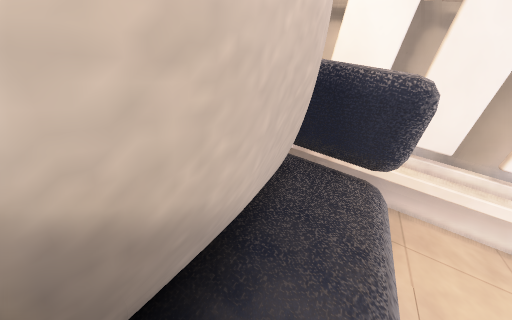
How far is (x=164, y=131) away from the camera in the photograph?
3.49 inches

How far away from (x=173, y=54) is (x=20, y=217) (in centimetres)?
7.9

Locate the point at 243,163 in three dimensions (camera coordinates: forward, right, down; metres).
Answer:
(0.157, -0.010, 0.003)

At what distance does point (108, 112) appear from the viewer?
0.230 feet

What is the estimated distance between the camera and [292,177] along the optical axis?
1.391ft

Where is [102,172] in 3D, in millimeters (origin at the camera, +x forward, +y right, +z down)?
(78, -60, 5)

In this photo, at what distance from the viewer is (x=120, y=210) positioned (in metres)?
0.09

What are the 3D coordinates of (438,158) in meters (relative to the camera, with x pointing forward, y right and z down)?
(1.004, 0.927, -0.008)

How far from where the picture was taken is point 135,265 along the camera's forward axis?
0.386 ft

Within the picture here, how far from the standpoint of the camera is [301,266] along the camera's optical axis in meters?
0.25

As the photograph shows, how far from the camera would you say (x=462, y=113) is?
2.443 feet

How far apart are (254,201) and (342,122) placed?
0.26 metres

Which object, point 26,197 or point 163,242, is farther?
point 163,242

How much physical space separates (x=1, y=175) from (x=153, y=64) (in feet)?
0.19

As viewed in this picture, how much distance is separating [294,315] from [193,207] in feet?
0.53

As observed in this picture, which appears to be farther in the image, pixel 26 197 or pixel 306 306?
pixel 306 306

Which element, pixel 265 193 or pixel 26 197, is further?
pixel 265 193

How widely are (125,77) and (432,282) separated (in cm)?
118.5

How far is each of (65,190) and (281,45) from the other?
0.15 meters

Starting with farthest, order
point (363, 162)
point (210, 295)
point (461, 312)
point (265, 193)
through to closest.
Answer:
point (461, 312) > point (363, 162) > point (265, 193) > point (210, 295)

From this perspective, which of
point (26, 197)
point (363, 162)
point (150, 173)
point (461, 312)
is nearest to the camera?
point (26, 197)

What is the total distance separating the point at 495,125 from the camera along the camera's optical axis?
0.87m

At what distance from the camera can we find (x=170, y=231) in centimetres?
12.6
